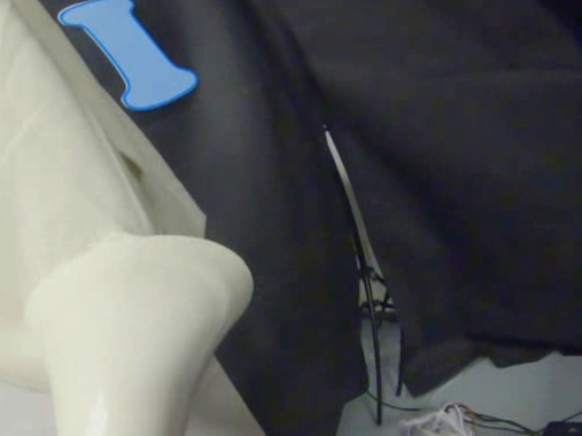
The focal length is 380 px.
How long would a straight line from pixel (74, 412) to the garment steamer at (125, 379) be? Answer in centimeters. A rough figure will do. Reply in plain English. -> 2 cm
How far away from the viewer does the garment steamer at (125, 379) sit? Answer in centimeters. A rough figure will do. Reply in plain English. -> About 9 cm from the camera.
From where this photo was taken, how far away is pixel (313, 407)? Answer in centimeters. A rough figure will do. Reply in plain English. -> Pixel (313, 407) sits about 85 cm away.
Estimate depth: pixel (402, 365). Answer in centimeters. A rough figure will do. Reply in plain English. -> Looks like 111 cm.
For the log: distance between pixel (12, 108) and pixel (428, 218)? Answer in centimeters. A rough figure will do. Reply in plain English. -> My estimate is 87 cm.
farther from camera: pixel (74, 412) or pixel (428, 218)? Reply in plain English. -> Pixel (428, 218), it's more distant.
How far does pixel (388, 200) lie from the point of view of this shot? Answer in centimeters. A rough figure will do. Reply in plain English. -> Approximately 90 cm.
